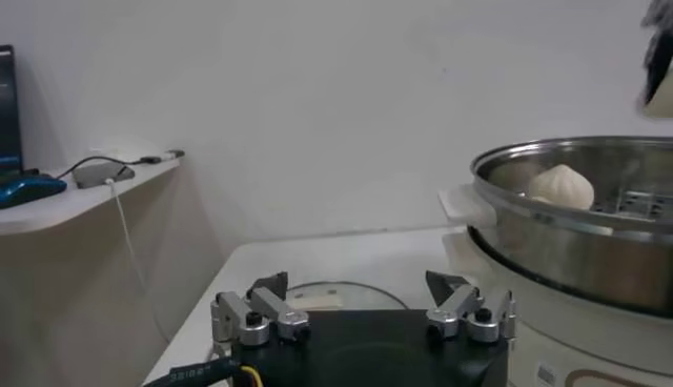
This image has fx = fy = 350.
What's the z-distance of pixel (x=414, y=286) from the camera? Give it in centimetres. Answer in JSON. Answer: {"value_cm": 55.9}
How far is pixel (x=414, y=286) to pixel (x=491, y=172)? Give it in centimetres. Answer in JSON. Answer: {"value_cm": 22.5}
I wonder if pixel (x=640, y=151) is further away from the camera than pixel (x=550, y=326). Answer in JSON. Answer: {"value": true}
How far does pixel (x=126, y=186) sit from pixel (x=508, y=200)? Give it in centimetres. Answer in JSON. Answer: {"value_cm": 56.1}
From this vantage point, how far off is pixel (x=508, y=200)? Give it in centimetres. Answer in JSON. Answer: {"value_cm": 30.3}
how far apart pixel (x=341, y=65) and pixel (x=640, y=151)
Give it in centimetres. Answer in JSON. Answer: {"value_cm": 48.5}
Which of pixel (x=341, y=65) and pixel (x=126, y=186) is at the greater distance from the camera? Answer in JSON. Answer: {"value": "pixel (x=341, y=65)"}
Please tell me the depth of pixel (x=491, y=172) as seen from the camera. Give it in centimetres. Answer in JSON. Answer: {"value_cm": 43.7}
